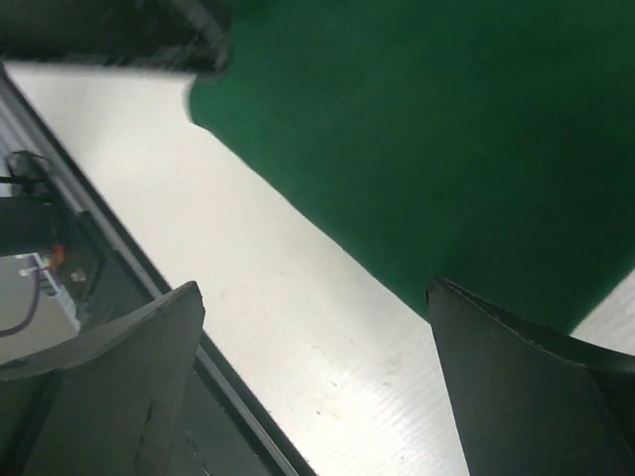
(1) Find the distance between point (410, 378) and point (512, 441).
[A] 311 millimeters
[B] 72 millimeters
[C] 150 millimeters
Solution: [C]
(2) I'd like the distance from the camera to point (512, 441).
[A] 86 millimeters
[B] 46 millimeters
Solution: [A]
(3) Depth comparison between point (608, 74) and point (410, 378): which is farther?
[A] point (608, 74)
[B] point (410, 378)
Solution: [B]
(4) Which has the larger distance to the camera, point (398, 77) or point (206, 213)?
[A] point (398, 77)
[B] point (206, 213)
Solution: [B]
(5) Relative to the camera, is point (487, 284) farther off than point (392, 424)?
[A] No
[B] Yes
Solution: [A]
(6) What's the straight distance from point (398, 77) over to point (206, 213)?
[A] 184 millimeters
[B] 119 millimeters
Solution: [A]
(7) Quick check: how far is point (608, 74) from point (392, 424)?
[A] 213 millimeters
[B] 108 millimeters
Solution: [A]
